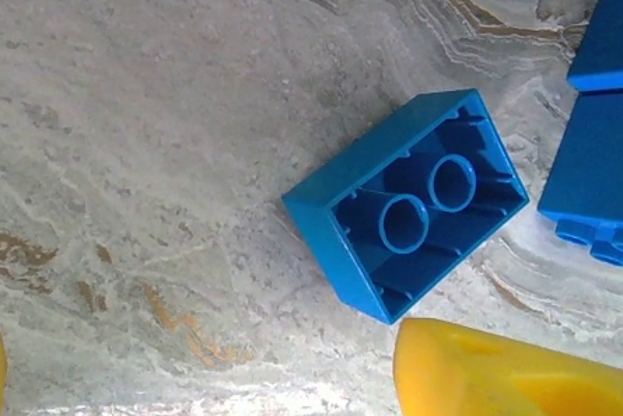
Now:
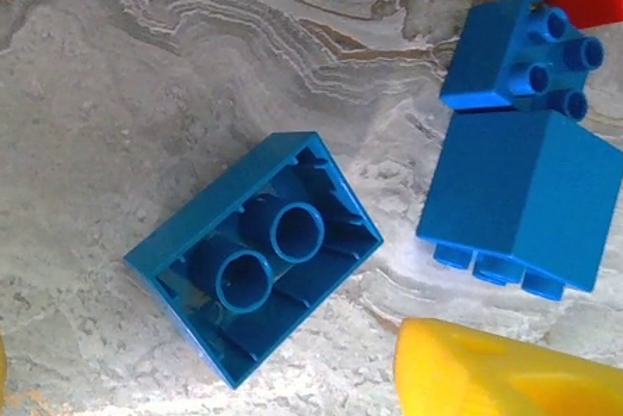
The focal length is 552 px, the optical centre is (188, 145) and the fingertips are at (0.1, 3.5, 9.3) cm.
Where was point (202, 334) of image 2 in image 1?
[362, 270]
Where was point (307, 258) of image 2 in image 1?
[459, 208]
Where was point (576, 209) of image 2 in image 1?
out of view
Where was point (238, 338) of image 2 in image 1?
[387, 281]
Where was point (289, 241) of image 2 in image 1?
[443, 191]
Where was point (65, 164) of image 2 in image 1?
[231, 106]
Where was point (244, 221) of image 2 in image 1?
[391, 173]
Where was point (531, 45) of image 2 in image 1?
out of view
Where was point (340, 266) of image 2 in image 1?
[487, 222]
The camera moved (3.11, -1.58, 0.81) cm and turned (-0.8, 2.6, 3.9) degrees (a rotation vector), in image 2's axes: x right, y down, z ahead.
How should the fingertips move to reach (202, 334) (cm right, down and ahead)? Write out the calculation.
In image 1: (362, 270)
Lens distortion: small
Without the rotation = (362, 270) rotated by (0.8, -2.6, -3.9) degrees = (342, 249)
Shift in x = 342 - 202 = 140 px
Pixels from centre = 342 - 188 = 154 px
Depth = (focal length · move right - pixels from centre · move ahead) / shift = (552 · 3.11 - 154 · 0.81) / 140 = (1716.72 - 124.74) / 140 = 1591.98 / 140 = 11.4 cm
Right of the camera = (x - centre x) · depth / focal length = (202 - 188) · 11.4 / 552 = 0.3 cm
Down from the camera = (y - centre y) · depth / focal length = (334 - 145) · 11.4 / 552 = 3.9 cm
From the fingertips = (right, down, depth) - fingertips = (0.3, 3.9, 11.4) - (0.1, 3.5, 9.3) = (0.2, 0.4, 2.1) cm
Between the fingers? no
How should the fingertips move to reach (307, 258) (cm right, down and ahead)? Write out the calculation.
In image 1: (459, 208)
Lens distortion: small
Without the rotation = (459, 208) rotated by (0.8, -2.6, -3.9) degrees = (432, 182)
Shift in x = 432 - 307 = 125 px
Pixels from centre = 432 - 188 = 244 px
Depth = (focal length · move right - pixels from centre · move ahead) / shift = (552 · 3.11 - 244 · 0.81) / 125 = (1716.72 - 197.64) / 125 = 1519.08 / 125 = 12.2 cm
Right of the camera = (x - centre x) · depth / focal length = (307 - 188) · 12.2 / 552 = 2.6 cm
Down from the camera = (y - centre y) · depth / focal length = (258 - 145) · 12.2 / 552 = 2.5 cm
From the fingertips = (right, down, depth) - fingertips = (2.6, 2.5, 12.2) - (0.1, 3.5, 9.3) = (2.5, -1.0, 2.9) cm
Between the fingers? no
